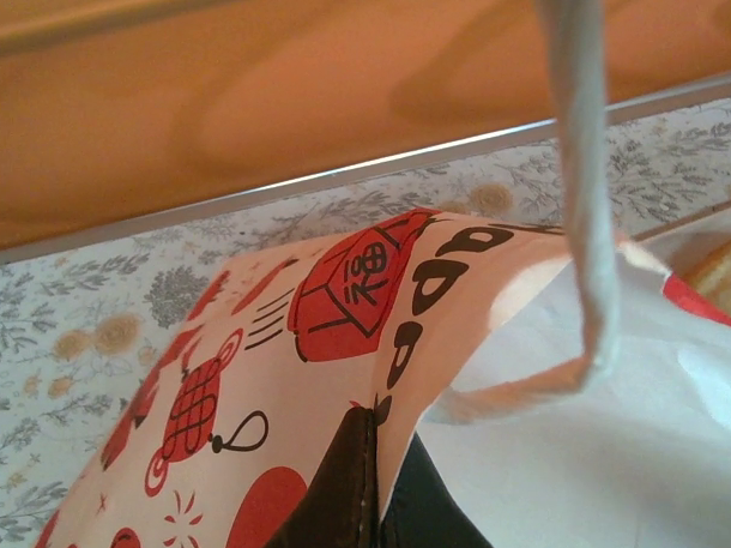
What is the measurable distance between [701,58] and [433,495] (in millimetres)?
612

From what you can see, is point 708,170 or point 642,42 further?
point 642,42

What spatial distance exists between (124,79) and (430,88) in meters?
0.28

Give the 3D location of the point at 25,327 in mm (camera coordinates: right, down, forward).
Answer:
(-307, 49, 418)

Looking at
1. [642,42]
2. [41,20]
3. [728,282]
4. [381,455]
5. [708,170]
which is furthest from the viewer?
[642,42]

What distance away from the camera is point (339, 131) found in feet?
1.56

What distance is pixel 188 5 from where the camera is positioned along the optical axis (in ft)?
1.16

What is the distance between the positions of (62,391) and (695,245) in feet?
1.72

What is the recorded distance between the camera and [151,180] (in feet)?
1.56

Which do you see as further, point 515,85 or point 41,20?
point 515,85

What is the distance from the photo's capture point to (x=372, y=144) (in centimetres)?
49.6

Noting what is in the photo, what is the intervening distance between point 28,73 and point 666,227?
54.4 centimetres

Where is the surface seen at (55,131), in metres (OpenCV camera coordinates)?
(-0.276, -0.127, 0.412)

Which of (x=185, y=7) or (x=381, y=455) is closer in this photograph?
(x=381, y=455)

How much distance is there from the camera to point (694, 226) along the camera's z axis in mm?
378

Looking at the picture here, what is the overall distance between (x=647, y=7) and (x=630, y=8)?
0.02 m

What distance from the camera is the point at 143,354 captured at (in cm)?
39.0

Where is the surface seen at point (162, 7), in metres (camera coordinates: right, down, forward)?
(-0.155, -0.203, 0.352)

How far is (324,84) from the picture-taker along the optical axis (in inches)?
16.99

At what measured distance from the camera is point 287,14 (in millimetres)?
375

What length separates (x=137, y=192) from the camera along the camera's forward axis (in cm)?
48.2

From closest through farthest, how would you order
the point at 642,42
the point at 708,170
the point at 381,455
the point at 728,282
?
the point at 381,455 < the point at 728,282 < the point at 708,170 < the point at 642,42

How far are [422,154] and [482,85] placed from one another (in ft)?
0.29
